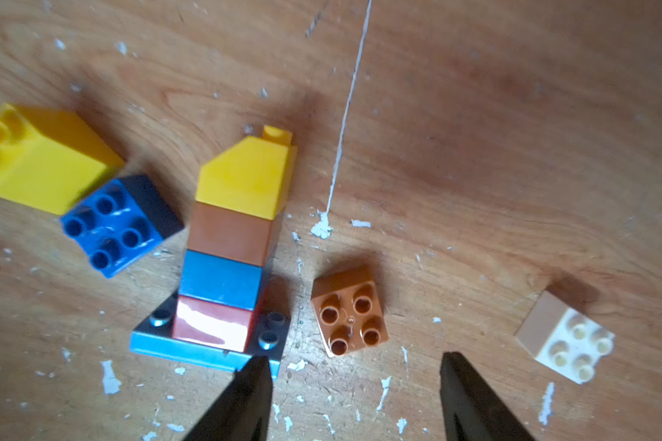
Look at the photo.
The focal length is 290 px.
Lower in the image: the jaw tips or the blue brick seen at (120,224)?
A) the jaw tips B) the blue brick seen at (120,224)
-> A) the jaw tips
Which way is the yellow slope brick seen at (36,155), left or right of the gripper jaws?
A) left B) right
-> A) left
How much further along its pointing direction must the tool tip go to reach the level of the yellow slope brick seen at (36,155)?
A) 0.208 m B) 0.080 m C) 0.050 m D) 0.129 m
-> C) 0.050 m
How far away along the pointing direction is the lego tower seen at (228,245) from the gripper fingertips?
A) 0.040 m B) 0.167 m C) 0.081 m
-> A) 0.040 m
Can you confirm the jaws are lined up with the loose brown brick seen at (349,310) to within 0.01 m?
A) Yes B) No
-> B) No
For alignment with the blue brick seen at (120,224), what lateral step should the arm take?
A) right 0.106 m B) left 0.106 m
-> B) left 0.106 m
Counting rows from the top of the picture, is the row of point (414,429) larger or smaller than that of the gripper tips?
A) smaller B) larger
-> B) larger
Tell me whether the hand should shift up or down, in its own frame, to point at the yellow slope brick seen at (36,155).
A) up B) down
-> A) up
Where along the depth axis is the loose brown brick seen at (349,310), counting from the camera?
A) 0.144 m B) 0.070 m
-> A) 0.144 m
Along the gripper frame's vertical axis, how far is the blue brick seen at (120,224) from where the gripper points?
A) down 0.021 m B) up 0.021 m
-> B) up 0.021 m
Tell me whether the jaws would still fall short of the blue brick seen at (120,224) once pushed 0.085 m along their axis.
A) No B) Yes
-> A) No
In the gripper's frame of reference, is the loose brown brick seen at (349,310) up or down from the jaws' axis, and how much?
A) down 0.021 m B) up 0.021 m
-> A) down 0.021 m
